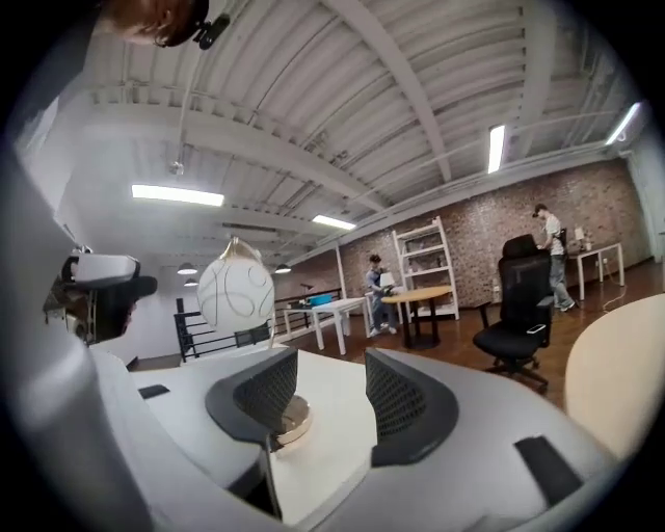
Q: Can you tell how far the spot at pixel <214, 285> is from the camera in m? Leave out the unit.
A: 0.19
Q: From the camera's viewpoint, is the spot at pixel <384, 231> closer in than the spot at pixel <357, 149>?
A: No.
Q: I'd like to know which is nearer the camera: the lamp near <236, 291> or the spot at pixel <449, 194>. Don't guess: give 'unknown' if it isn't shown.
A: lamp near <236, 291>
